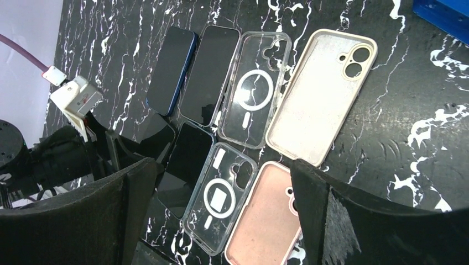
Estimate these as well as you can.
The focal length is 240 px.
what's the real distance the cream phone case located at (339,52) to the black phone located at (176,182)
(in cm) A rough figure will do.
30
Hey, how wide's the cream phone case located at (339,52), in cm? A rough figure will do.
8
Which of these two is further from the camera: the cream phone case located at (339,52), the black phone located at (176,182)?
black phone
